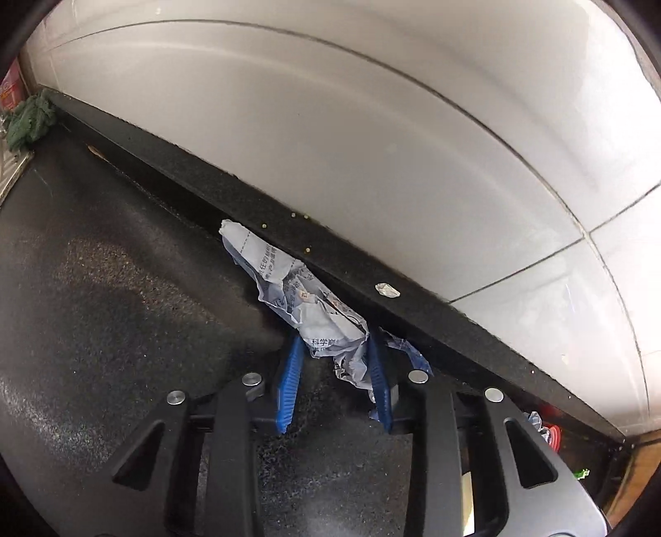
distance from the crumpled printed wrapper near [298, 289] to the spot at pixel [340, 448] is roughly 90 millimeters
The depth of the spot at pixel [281, 334] is 129 millimeters.
The actual distance between the spot at pixel [281, 334] and the spot at pixel [155, 251] is close to 90 millimeters.
From the viewpoint of this photo, the spot at pixel [280, 459] is 103 millimeters away.
In this image, the depth of the crumpled printed wrapper near [298, 289] is roughly 118 millimeters.
Along the camera's viewing axis, the spot at pixel [340, 448] is 113 millimeters out.
The spot at pixel [293, 307] appears at a camera distance of 116 millimeters.
